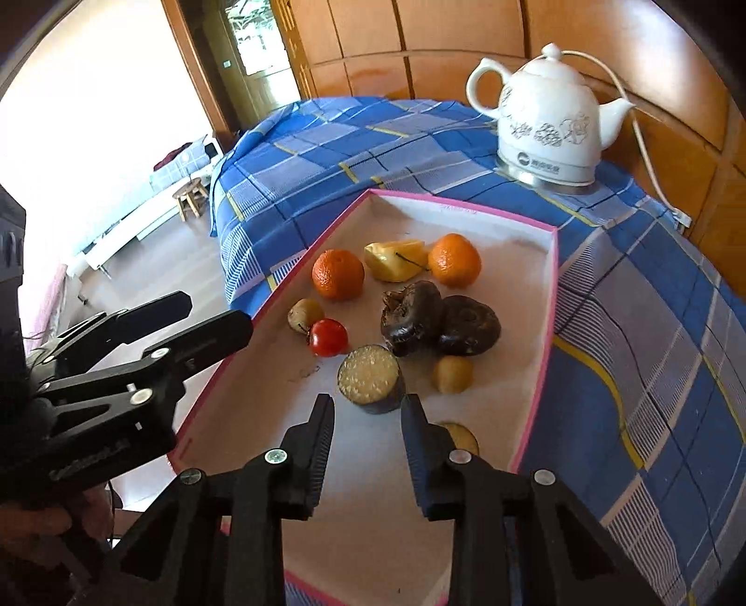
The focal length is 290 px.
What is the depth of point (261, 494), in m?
0.061
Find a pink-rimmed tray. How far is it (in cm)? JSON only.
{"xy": [366, 547], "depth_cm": 12.4}
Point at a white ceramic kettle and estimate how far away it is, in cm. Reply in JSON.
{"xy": [553, 129], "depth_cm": 21.3}
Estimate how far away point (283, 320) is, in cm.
22.0
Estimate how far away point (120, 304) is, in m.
1.280
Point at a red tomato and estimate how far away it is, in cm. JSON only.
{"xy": [327, 339], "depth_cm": 18.4}
